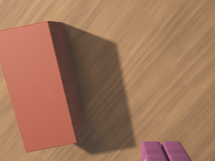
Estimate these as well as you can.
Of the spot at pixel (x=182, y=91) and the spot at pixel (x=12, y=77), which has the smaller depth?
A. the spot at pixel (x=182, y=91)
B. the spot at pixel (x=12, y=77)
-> B
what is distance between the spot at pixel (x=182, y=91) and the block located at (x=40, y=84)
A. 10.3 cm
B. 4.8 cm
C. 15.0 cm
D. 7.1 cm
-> C
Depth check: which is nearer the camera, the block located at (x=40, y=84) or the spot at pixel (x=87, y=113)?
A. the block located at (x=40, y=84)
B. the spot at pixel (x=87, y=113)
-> A
